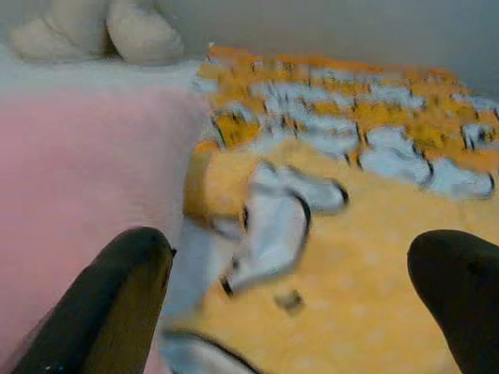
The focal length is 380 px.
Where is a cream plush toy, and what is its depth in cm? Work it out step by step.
Location: (73, 31)
Endpoints: (20, 27), (170, 27)
Size in the image = 170 - 20 = 150 px
True size ≈ 42.6 cm
Distance = focal length × true size / size in the image = 380 × 42.6 / 150 = 107.9 cm
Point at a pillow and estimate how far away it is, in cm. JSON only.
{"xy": [70, 169], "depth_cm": 22.6}
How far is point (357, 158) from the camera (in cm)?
58.1
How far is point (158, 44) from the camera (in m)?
1.05
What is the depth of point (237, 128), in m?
0.64
